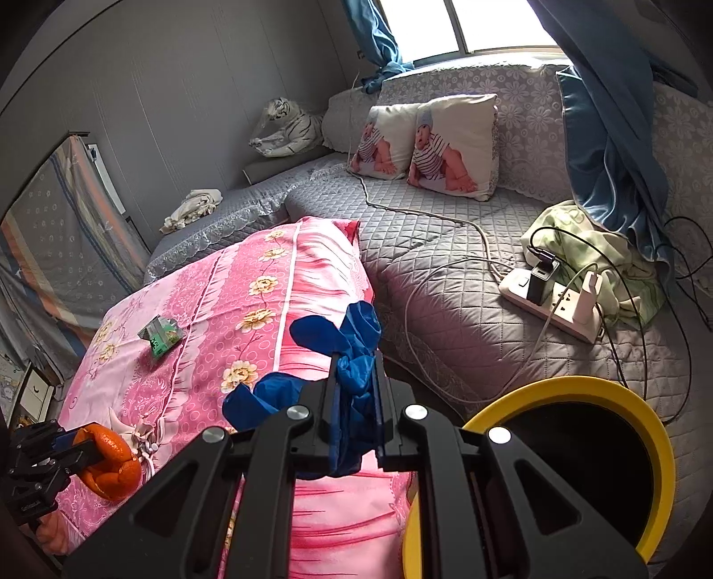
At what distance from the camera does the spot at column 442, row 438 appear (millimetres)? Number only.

65

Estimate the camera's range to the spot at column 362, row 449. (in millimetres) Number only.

93

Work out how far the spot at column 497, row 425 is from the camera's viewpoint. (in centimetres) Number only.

20.4

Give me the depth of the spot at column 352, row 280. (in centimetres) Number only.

48.8

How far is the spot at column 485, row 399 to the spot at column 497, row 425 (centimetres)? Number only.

23.4

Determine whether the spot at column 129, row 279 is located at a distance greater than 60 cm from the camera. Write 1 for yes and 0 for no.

1

